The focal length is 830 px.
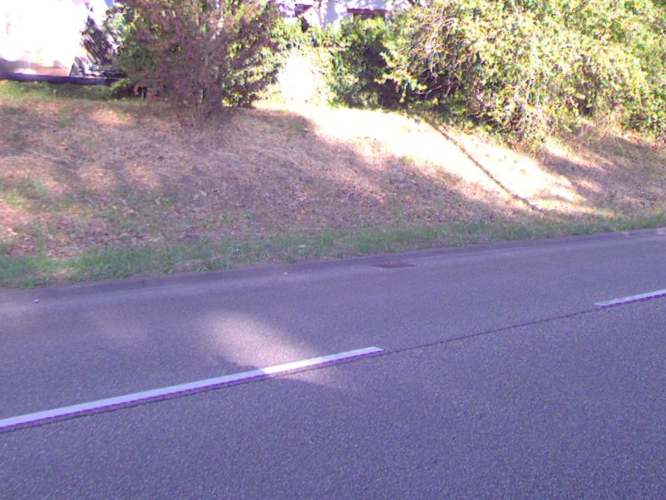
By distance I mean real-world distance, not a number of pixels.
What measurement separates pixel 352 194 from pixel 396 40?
7.87 m

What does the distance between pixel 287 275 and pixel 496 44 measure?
34.0ft

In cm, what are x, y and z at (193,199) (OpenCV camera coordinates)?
(-227, -81, 1344)

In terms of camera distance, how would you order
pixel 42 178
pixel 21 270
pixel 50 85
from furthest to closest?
pixel 50 85
pixel 42 178
pixel 21 270

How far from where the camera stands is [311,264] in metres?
10.8

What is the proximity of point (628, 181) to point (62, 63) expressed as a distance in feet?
47.5

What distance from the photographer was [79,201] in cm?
1239

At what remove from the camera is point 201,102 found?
1573 centimetres

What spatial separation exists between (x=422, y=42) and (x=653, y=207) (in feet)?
22.2

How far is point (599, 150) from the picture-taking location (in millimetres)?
23346

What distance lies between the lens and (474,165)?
1893 centimetres

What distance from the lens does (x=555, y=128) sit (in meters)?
19.8

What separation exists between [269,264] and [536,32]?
1099 cm

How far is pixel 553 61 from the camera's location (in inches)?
839

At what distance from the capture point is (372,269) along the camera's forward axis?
10.5 m

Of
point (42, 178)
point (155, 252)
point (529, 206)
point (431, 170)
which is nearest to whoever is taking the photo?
point (155, 252)

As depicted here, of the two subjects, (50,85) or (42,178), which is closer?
(42,178)

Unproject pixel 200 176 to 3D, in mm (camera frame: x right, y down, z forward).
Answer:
(-2291, -1227, 14263)

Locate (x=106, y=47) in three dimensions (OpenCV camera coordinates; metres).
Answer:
(-5.72, -4.91, 20.47)

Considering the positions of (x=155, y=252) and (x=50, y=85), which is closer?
(x=155, y=252)

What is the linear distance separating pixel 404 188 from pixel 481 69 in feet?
22.6

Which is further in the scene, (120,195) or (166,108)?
(166,108)

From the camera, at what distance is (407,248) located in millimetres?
12048
